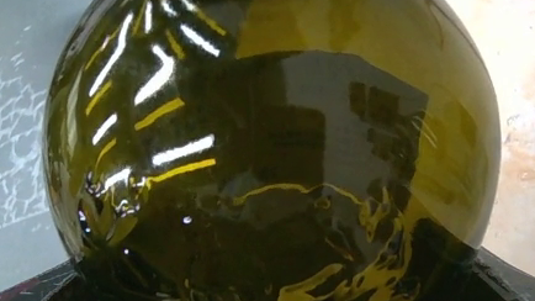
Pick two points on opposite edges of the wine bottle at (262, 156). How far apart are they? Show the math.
Physical size ≈ 7.3 cm
Opposite edges: (44, 156), (498, 156)
Apparent size = 498 - 44 = 454 px
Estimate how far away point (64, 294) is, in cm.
9.2
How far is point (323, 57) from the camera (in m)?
0.07
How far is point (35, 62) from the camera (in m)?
0.55
